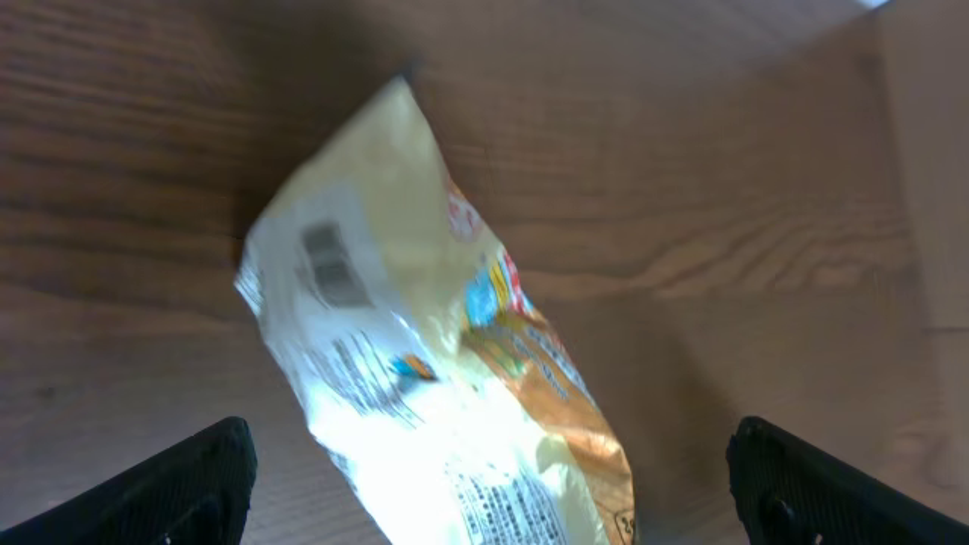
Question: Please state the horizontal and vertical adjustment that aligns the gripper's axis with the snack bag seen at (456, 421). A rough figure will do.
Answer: 1 centimetre to the left, 3 centimetres down.

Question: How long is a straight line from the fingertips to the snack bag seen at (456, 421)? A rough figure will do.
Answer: About 5 centimetres.

